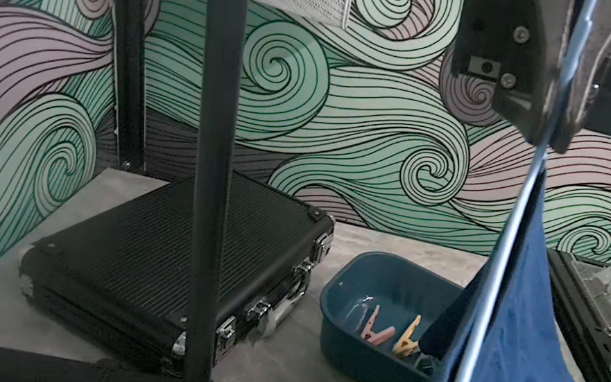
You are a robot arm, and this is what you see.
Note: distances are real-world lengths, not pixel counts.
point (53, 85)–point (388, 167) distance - 49.5 cm
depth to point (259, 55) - 79.0 cm
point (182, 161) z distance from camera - 87.9 cm
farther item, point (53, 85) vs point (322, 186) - Point (322, 186)
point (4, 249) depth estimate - 61.8 cm
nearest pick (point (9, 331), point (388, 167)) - Point (9, 331)
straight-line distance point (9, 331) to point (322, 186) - 49.9 cm
